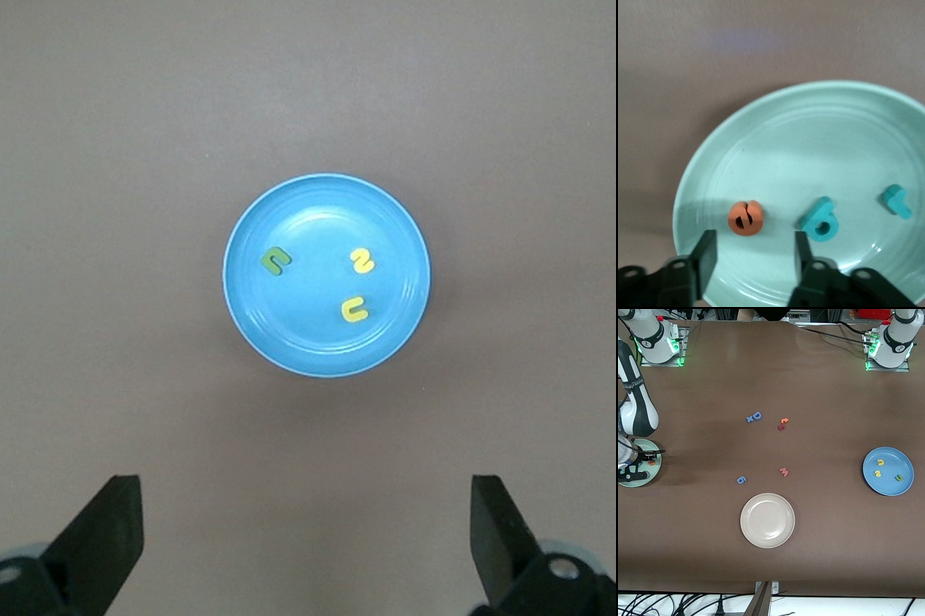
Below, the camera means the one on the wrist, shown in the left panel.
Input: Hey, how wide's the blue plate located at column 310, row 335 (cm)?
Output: 19.8 centimeters
